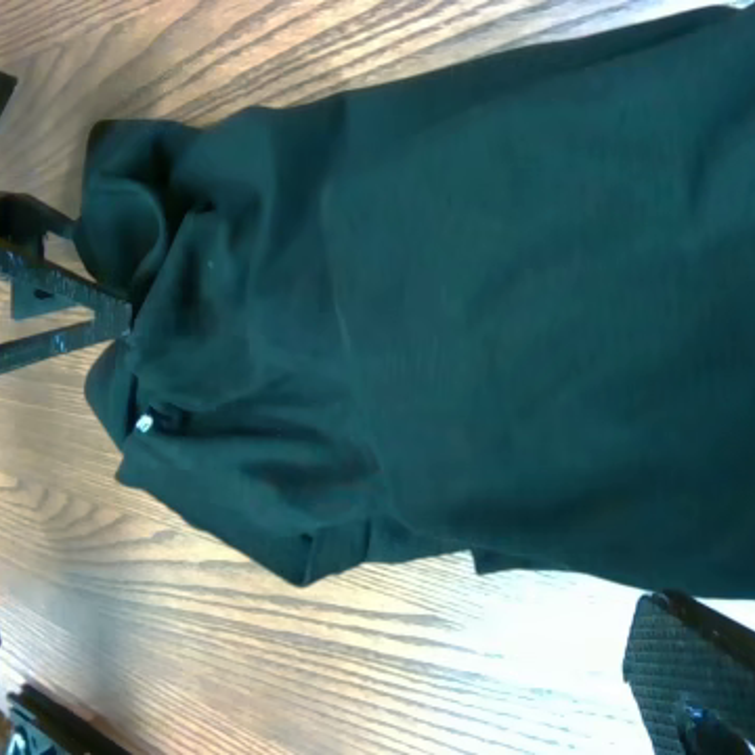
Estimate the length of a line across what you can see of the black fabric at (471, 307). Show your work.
Actual span ≈ 17.1 cm
Opposite edges: (471, 61), (471, 550)
Span in the image = 550 − 61 = 489 px
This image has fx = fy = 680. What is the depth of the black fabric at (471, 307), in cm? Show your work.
Distance from the camera = focal length × actual span / span in the image = 680 × 17.1 / 489 = 23.8 cm
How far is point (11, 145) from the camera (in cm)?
43.0
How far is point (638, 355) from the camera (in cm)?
20.4
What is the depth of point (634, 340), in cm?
20.4
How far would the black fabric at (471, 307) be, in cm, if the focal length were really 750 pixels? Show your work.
Distance from the camera = focal length × actual span / span in the image = 750 × 17.1 / 489 = 26.2 cm
